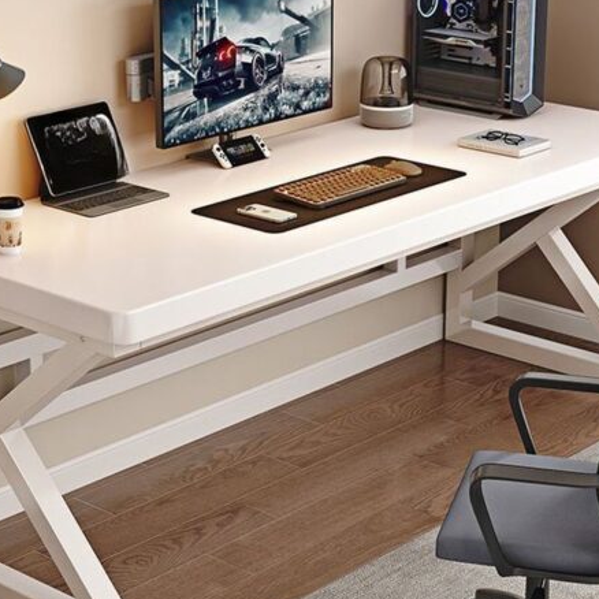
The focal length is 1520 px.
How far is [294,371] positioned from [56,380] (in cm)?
142

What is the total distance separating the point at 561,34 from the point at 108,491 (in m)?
2.00

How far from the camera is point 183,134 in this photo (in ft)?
12.1

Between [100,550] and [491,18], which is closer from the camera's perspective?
[100,550]

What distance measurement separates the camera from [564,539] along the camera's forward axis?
2694 mm

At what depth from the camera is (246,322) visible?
4.06 m

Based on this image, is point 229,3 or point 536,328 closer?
point 229,3

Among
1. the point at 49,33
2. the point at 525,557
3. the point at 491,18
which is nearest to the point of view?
the point at 525,557

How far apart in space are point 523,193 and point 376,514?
0.85 m

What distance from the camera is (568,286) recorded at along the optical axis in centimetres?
437

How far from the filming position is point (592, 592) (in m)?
3.31

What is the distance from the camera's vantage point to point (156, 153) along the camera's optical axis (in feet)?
12.5

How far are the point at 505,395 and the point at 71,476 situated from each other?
1.32 metres

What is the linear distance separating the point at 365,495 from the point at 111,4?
1348mm

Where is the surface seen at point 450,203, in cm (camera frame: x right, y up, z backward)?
(34, 22, -346)

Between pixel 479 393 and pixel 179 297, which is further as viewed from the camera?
pixel 479 393

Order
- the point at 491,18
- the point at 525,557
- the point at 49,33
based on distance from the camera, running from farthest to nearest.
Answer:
the point at 491,18 → the point at 49,33 → the point at 525,557

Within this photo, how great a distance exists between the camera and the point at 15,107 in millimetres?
3438

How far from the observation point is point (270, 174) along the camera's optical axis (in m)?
3.71

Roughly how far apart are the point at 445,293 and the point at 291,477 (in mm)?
1121

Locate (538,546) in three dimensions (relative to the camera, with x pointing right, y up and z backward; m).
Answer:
(0.42, -0.43, -2.68)

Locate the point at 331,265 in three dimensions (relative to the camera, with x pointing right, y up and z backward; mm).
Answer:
(67, 70, -3190)

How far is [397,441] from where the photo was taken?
4.10 meters
